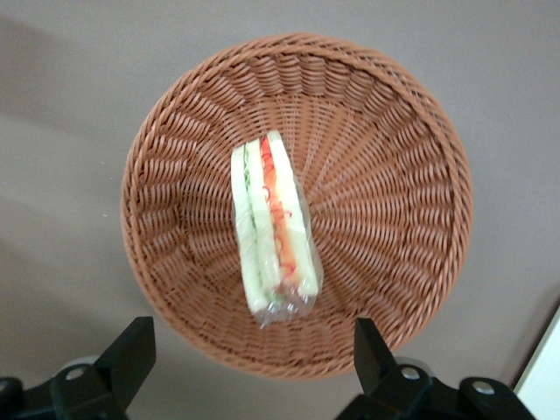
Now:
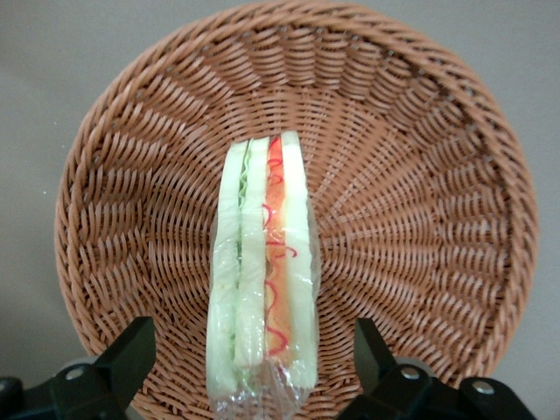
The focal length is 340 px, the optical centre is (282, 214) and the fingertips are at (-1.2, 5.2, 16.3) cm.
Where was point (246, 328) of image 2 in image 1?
[266, 265]
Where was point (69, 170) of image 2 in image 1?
[125, 192]
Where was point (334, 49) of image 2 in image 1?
[291, 65]
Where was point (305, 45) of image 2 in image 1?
[269, 67]
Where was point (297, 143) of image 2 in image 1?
[279, 138]
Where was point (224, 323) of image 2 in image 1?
[252, 267]
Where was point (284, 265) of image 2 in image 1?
[284, 223]
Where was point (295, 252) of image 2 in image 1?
[290, 213]
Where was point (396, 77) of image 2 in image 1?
[341, 74]
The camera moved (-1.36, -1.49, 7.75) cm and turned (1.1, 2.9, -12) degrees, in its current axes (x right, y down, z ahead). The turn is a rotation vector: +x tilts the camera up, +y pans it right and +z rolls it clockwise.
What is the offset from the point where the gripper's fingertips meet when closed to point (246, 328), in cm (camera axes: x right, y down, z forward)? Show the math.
In image 1: (266, 265)
Lens distortion: small
Without the rotation = (266, 265) rotated by (-1.1, -2.9, 12) degrees = (238, 266)
Disparity in y = 266 - 328 = -62 px
Pixels from centre = 266 - 214 = 52 px
Depth = (focal length * move down - pixels from centre * move ahead) / disparity = (340 * (-1.49) - 52 * 7.75) / (-62) = (-506.6 - 403) / (-62) = -909.6 / (-62) = 14.7 cm
Right of the camera = (x - centre x) * depth / focal length = (246 - 282) * 14.7 / 340 = -1.6 cm
Down from the camera = (y - centre y) * depth / focal length = (328 - 214) * 14.7 / 340 = 4.9 cm
Offset = (right, down, depth) - fingertips = (-1.6, 4.9, 14.7) - (-1.2, 5.2, 16.3) = (-0.4, -0.3, -1.6) cm
If I closed now, would that point be between the fingertips? yes
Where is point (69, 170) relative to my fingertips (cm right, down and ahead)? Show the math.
In image 1: (125, 192)
Lens distortion: small
Without the rotation = (125, 192) rotated by (-1.1, -2.9, 12) degrees = (112, 163)
Disparity in x = 112 - 69 = 43 px
Pixels from centre = 112 - 282 = -170 px
Depth = (focal length * move right - pixels from centre * move ahead) / disparity = (340 * (-1.36) - (-170) * 7.75) / 43 = (-462.4 - (-1317.5)) / 43 = 855.1 / 43 = 19.9 cm
Right of the camera = (x - centre x) * depth / focal length = (69 - 282) * 19.9 / 340 = -12.5 cm
Down from the camera = (y - centre y) * depth / focal length = (170 - 214) * 19.9 / 340 = -2.6 cm
Offset = (right, down, depth) - fingertips = (-12.5, -2.6, 19.9) - (-1.2, 5.2, 16.3) = (-11.3, -7.8, 3.6) cm
If I closed now, would that point be between the fingertips? no
